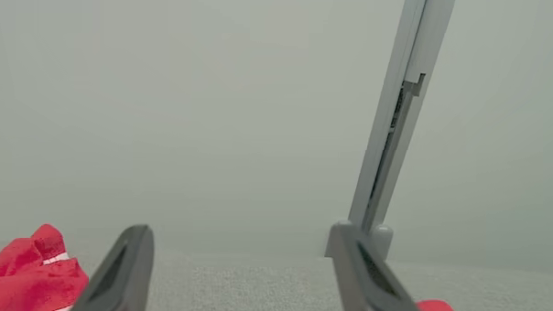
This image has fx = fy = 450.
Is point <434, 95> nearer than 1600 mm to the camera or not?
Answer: Yes
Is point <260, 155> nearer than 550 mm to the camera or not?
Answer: No
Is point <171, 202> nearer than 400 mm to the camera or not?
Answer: No
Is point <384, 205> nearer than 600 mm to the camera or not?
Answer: No
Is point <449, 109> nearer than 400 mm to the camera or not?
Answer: No
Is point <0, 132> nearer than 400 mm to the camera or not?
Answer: No
